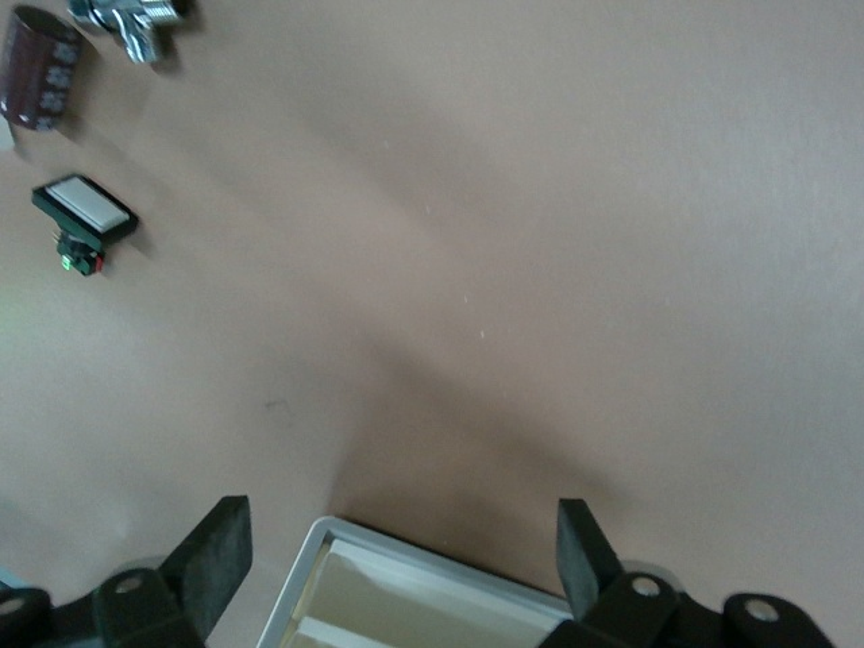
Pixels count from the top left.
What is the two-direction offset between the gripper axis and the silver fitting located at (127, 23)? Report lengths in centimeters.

15.1 cm left / 21.2 cm up

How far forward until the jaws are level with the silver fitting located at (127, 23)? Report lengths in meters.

0.126 m

